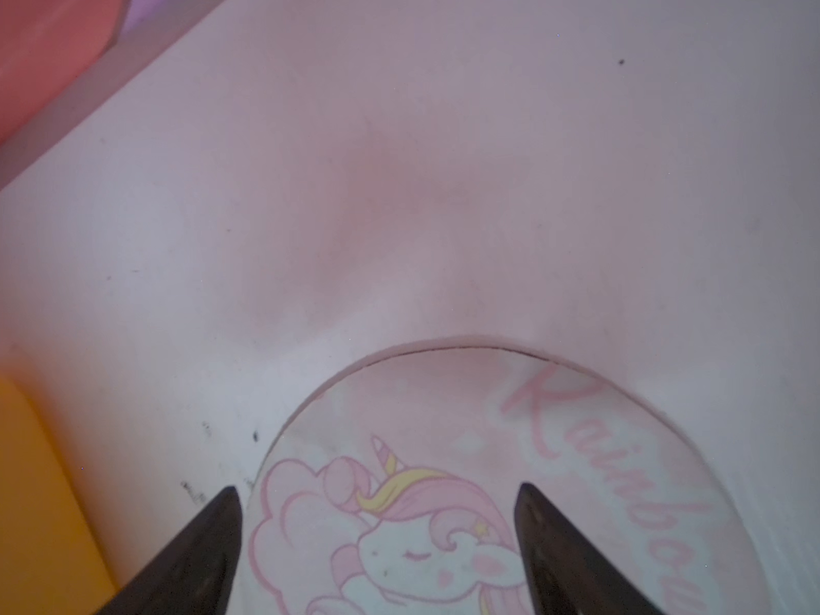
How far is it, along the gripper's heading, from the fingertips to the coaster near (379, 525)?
0.019 metres
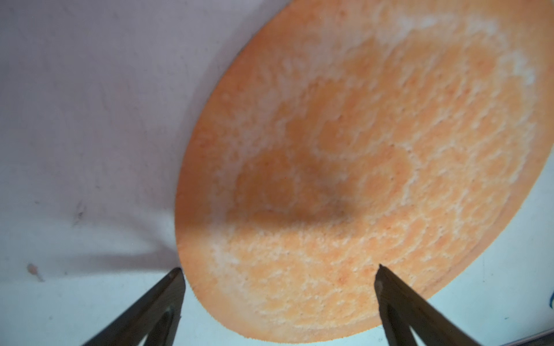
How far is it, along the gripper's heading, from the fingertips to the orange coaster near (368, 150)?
0.023 metres
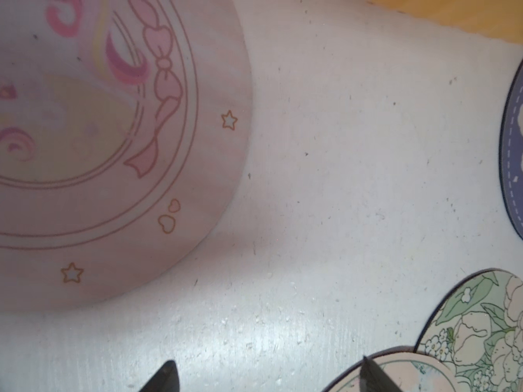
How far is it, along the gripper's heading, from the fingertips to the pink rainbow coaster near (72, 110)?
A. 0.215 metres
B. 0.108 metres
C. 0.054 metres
C.
